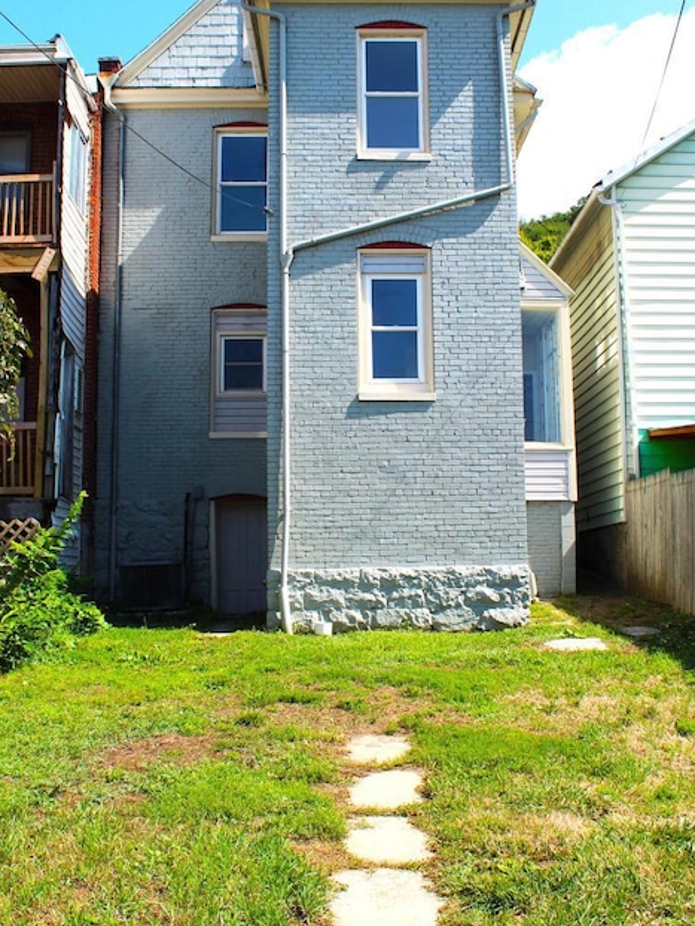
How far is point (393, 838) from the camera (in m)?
5.250
